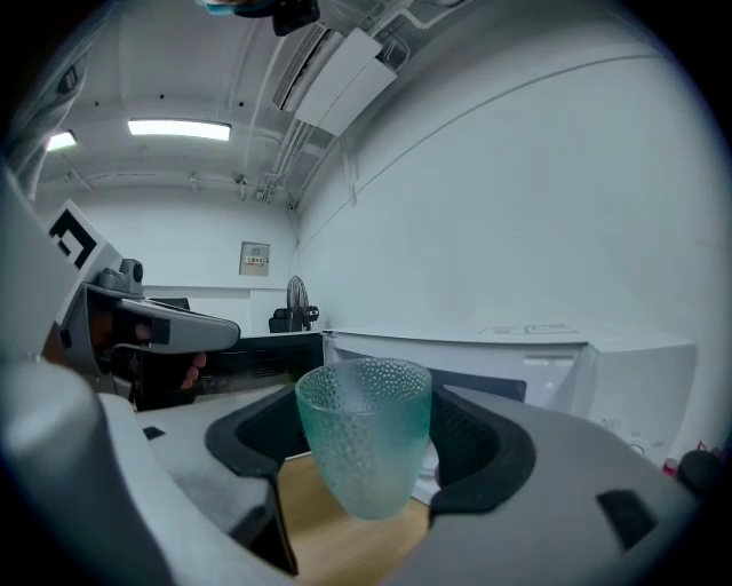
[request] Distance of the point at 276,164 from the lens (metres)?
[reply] 1.83
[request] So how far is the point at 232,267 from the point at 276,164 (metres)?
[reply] 1.58
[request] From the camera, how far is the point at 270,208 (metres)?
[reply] 2.51
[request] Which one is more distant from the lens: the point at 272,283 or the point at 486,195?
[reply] point at 272,283
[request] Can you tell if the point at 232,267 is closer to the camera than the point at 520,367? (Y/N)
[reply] N
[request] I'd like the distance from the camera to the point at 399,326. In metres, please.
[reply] 1.04
